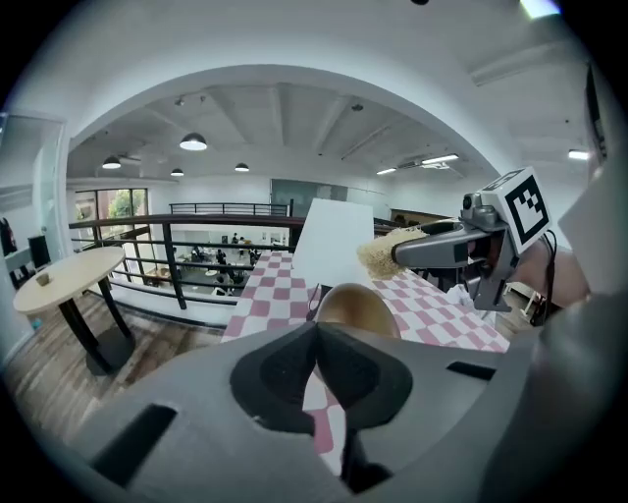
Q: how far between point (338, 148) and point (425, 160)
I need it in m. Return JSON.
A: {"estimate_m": 3.27}
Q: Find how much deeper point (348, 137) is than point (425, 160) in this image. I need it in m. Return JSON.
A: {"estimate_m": 0.67}
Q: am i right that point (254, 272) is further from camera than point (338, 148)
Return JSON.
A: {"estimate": false}
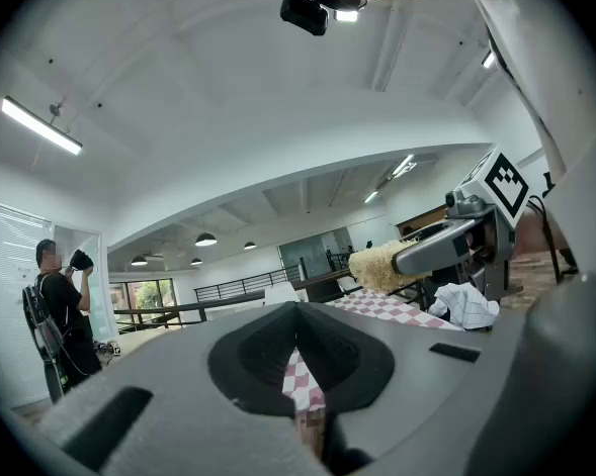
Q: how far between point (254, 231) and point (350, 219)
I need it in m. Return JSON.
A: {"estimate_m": 4.72}
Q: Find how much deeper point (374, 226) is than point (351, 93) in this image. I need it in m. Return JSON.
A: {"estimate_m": 5.42}
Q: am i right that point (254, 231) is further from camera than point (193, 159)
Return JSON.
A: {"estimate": true}
